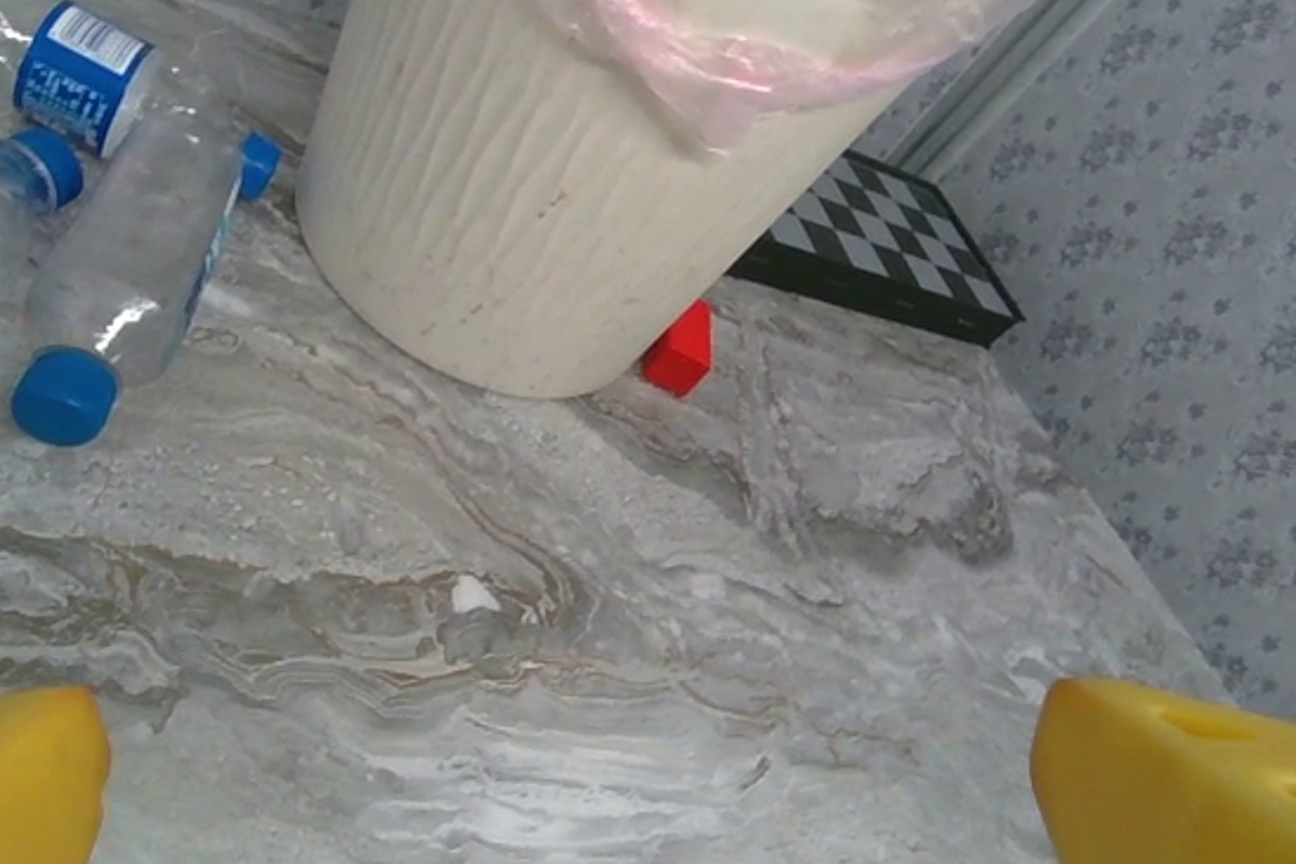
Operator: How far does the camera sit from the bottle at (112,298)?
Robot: 33.3cm
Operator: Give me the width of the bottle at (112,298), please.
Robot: 5.3cm
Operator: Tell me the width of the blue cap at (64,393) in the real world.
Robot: 2.9cm
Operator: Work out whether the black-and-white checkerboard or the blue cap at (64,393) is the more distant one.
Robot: the black-and-white checkerboard
